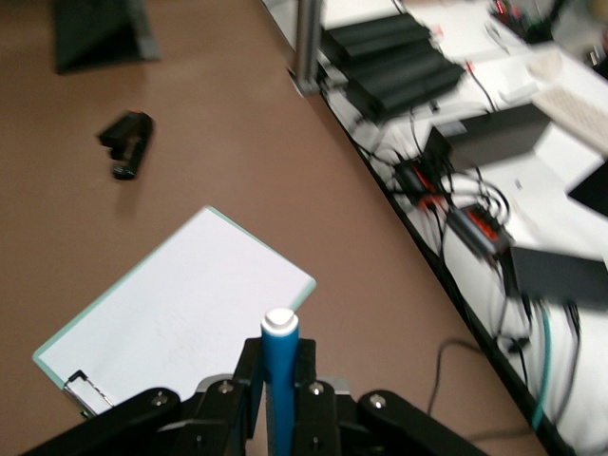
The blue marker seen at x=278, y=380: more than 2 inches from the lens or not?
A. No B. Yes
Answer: B
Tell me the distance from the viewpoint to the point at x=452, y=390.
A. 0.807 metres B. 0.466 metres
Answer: B
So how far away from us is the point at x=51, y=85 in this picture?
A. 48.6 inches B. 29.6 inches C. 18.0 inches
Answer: B
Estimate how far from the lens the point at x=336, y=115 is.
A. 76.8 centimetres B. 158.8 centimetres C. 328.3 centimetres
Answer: A
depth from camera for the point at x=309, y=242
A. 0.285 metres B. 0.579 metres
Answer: B
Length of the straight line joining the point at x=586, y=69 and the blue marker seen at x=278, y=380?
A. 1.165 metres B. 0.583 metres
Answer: A
